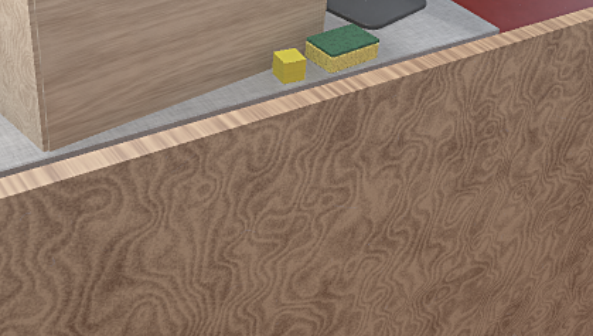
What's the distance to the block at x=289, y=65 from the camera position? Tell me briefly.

The block at x=289, y=65 is at a depth of 114.4 cm.

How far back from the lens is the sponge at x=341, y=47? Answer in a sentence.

Judging by eye, the sponge at x=341, y=47 is 119.0 cm from the camera.

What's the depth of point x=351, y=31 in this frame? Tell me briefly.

From the lens, point x=351, y=31 is about 123.3 cm away.

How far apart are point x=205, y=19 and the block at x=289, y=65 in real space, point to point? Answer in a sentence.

The segment joining point x=205, y=19 and the block at x=289, y=65 has a length of 14.5 cm.

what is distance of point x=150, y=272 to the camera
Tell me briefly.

The z-distance from the camera to point x=150, y=272 is 64.6 cm.

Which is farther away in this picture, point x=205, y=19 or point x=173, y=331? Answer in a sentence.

Out of point x=205, y=19 and point x=173, y=331, the one further from the camera is point x=205, y=19.

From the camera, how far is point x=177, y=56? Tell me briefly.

In camera coordinates, point x=177, y=56 has a depth of 105.5 cm.

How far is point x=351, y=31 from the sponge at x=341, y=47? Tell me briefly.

Straight-line distance, point x=351, y=31 to the sponge at x=341, y=47: 5.5 cm.

